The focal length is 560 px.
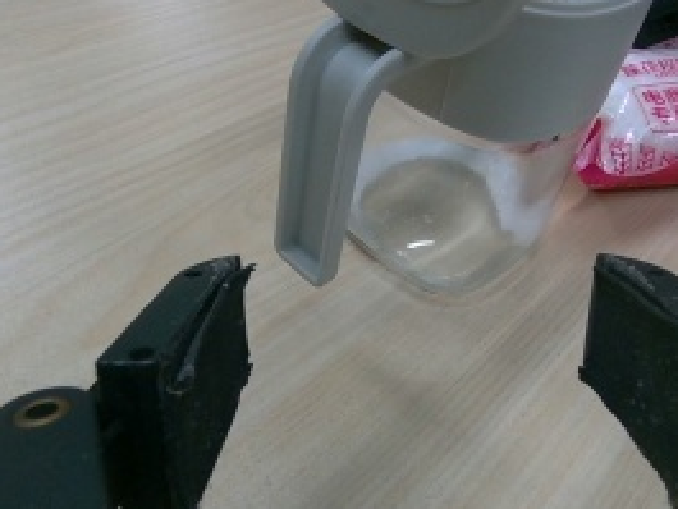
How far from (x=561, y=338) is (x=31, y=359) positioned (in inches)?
6.57

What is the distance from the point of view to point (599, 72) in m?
0.140

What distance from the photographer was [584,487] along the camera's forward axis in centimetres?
15.2

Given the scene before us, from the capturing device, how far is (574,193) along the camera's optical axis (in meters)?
0.244

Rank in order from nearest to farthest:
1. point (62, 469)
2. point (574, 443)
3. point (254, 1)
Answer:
1. point (62, 469)
2. point (574, 443)
3. point (254, 1)

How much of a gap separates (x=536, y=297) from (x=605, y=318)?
0.366 feet

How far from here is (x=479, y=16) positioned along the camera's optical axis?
0.340 feet

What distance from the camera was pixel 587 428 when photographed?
0.165 m

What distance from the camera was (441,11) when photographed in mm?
109

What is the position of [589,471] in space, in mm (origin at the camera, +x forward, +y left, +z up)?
(155, -72, -63)

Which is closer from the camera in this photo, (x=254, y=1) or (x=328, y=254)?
(x=328, y=254)

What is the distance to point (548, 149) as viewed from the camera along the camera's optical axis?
0.514 ft

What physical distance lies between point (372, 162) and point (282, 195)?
3.86 inches

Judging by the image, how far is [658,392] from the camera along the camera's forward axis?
0.077m

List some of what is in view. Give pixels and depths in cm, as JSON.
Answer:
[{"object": "jar", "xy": [446, 200], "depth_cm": 23.1}]

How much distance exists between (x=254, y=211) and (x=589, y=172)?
0.457 ft

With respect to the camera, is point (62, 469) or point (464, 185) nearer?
point (62, 469)

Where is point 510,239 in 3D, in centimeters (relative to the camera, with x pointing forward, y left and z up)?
(21.9, -6.9, 0.6)
